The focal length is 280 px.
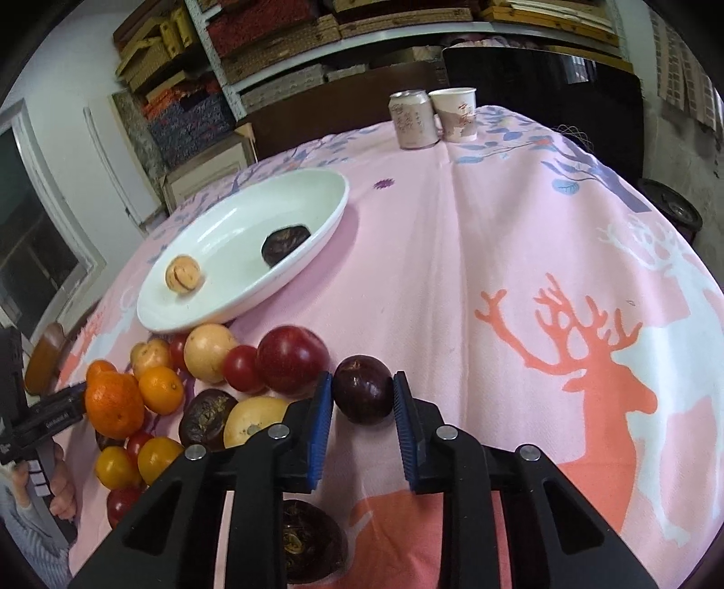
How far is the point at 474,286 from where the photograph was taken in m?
0.159

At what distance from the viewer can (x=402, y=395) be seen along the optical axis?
0.320ft

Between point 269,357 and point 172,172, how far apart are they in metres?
1.614

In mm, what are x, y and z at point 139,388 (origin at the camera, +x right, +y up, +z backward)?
(-162, -57, -146)

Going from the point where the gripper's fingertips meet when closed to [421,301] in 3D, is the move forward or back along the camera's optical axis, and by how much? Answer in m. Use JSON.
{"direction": "forward", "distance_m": 0.038}

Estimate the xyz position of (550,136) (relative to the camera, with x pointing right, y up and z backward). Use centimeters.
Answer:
(26.2, 24.2, -26.9)

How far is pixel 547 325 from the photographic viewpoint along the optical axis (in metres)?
0.126

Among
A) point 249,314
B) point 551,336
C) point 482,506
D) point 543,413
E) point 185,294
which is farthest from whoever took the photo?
point 185,294

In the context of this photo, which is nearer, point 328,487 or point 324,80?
point 328,487

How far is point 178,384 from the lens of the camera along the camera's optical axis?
0.163m

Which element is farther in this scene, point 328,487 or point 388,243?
point 388,243

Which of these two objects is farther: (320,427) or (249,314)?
(249,314)

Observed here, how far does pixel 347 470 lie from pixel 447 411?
0.175 ft

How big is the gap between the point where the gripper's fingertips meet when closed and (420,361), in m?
0.031

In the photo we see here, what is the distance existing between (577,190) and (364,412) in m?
0.272

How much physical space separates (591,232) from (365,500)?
0.764 feet

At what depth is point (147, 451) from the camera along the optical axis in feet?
0.358

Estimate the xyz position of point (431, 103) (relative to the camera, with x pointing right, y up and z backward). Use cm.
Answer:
(9.9, 30.3, -32.0)

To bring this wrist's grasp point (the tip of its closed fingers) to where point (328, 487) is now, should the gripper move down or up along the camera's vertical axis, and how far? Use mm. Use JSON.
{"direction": "down", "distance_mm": 46}

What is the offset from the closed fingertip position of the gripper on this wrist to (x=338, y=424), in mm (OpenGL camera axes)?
(-14, -21, 0)

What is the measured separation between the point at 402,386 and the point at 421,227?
0.514 ft

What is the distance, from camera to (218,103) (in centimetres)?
95.5

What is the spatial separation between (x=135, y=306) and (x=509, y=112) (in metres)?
0.743

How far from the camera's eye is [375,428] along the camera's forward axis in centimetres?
12.3

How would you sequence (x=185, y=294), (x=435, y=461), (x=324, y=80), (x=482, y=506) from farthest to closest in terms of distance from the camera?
(x=324, y=80)
(x=185, y=294)
(x=435, y=461)
(x=482, y=506)

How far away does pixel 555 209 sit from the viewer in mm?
180

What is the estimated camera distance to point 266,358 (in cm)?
13.3
